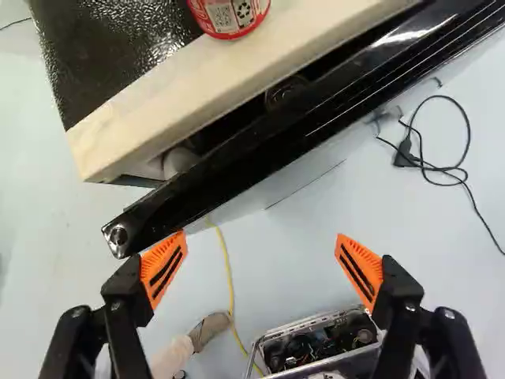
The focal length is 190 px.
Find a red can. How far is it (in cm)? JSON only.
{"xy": [229, 16], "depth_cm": 11.8}
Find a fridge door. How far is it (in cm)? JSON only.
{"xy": [229, 170], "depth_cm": 15.5}
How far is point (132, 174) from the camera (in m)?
0.188
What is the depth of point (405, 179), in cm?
84.9
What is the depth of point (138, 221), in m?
0.161
